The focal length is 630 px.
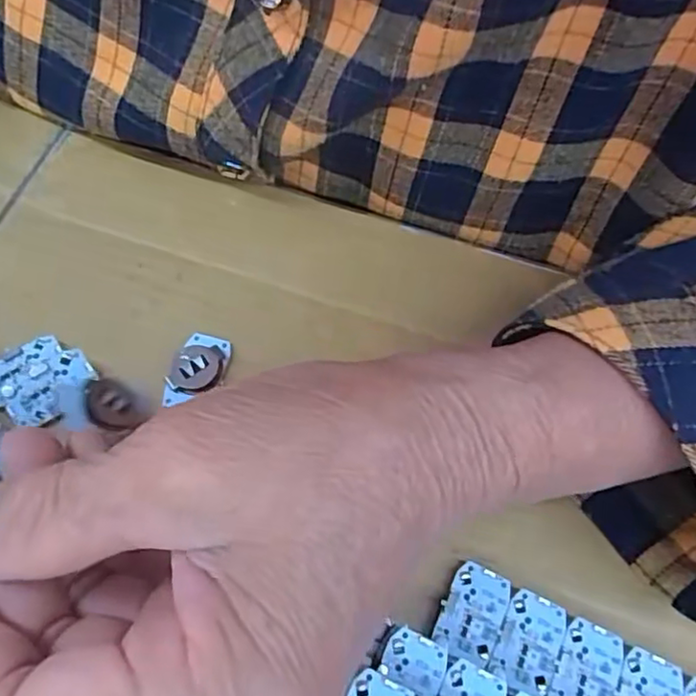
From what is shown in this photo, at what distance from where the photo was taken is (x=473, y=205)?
0.242 meters

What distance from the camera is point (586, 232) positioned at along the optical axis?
0.811ft

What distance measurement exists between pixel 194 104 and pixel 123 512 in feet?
0.523

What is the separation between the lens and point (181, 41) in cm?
22.4

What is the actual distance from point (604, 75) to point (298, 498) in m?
0.161

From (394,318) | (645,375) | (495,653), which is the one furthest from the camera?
(394,318)

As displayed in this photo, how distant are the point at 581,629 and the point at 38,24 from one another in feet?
0.943

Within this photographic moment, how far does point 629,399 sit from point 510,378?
0.030 metres

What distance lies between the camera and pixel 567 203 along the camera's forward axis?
0.242 m

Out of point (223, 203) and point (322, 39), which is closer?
point (322, 39)

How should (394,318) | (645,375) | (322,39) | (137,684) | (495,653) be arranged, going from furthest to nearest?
(394,318)
(322,39)
(495,653)
(645,375)
(137,684)

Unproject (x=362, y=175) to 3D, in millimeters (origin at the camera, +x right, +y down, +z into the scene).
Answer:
(6, -69, 253)

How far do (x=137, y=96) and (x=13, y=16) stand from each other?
0.192 ft

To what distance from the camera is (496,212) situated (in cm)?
24.4

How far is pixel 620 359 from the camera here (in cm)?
15.6

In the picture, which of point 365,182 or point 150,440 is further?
point 365,182

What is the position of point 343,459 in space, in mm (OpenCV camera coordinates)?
(-1, 22, 126)

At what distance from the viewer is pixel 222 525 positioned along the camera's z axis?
0.399 feet

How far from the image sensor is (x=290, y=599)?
115 millimetres

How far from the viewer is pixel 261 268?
0.247 metres

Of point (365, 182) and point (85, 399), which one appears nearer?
point (85, 399)

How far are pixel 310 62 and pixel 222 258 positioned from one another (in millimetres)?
79

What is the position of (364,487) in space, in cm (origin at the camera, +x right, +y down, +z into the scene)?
(0.3, 2.8, 12.6)
